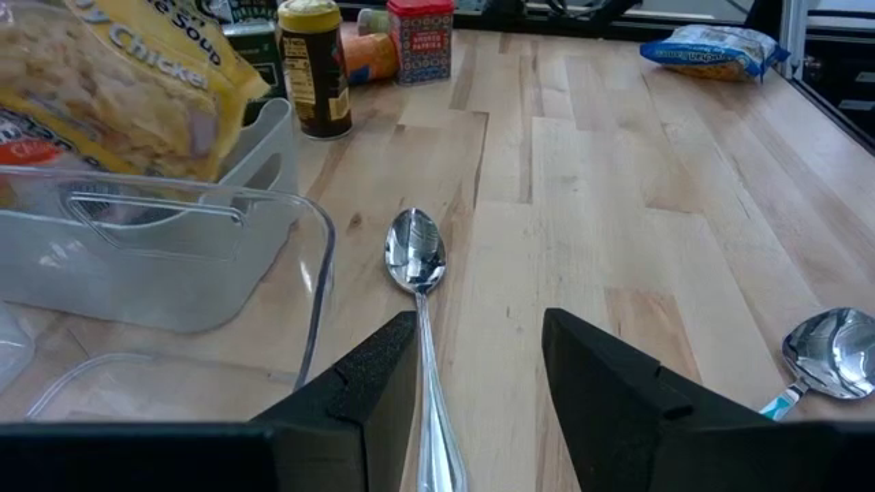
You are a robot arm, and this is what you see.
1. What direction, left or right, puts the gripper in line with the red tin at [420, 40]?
left
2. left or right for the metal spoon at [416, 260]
left
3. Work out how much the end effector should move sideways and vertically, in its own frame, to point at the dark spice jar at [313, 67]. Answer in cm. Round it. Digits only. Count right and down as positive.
-12, -7
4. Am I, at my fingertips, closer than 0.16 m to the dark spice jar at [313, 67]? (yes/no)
no
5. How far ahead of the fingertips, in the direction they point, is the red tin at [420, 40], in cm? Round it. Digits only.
43
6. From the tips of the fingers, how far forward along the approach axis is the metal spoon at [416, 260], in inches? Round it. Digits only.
6
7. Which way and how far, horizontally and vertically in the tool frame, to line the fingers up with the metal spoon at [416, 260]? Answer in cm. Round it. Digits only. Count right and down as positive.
-3, 4
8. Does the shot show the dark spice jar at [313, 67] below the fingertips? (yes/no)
no
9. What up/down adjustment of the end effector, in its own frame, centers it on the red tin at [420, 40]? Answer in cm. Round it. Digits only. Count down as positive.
-11
